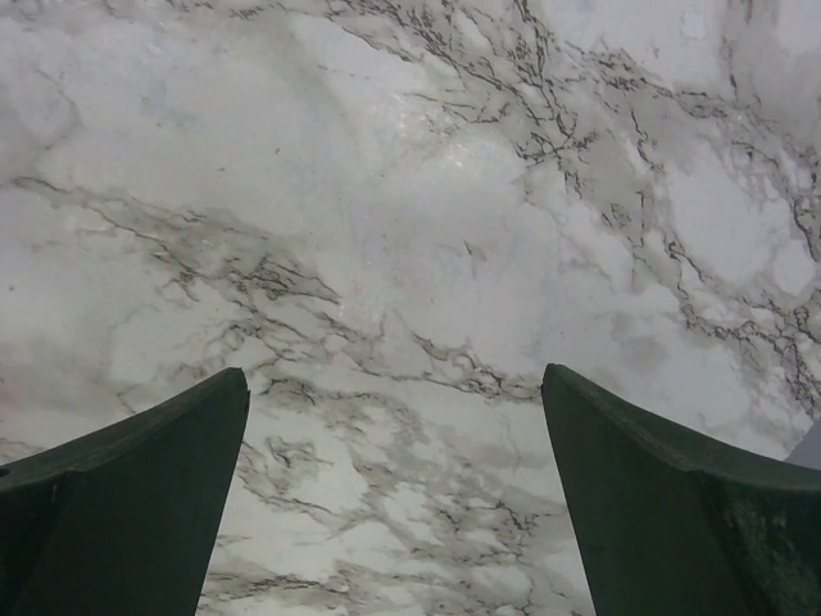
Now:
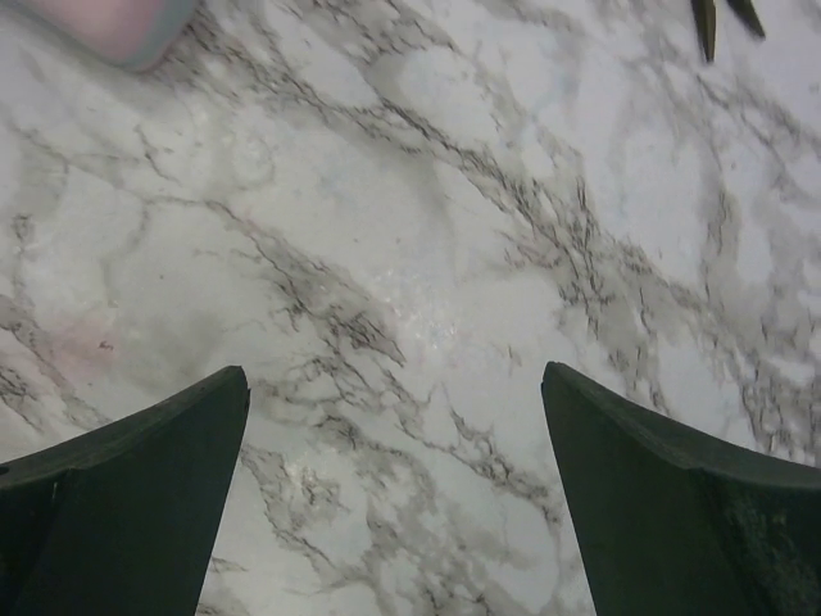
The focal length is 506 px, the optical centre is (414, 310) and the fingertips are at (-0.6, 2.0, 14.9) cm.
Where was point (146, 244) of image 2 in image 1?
out of view
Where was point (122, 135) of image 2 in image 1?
out of view
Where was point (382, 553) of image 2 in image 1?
[382, 491]
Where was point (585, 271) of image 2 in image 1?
[547, 111]
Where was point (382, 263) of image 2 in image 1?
[268, 187]
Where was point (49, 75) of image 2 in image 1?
out of view
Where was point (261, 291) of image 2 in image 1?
[135, 269]
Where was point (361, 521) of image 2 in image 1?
[348, 469]
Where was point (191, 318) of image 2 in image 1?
[72, 324]
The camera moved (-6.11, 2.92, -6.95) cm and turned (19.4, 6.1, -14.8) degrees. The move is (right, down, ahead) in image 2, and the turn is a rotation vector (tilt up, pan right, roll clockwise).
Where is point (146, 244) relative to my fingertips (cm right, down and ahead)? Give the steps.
Match in image 1: out of view, so can't triangulate
Depth ~ 25.7 cm
Right of the camera = (x - centre x) * depth / focal length = (146 - 414) * 25.7 / 506 = -13.6 cm
Down from the camera = (y - centre y) * depth / focal length = (244 - 310) * 25.7 / 506 = -3.4 cm
From the fingertips = (right, down, depth) - fingertips = (-13.6, -3.4, 25.7) - (-0.6, 2.0, 14.9) = (-13.0, -5.4, 10.8) cm
Between the fingers? no
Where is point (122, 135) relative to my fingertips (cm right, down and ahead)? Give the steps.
Match in image 1: out of view, so can't triangulate
Depth ~ 25.3 cm
Right of the camera ~ -14.8 cm
Down from the camera ~ -8.9 cm
From the fingertips = (right, down, depth) - fingertips = (-14.8, -8.9, 25.3) - (-0.6, 2.0, 14.9) = (-14.2, -10.9, 10.4) cm
Between the fingers? no
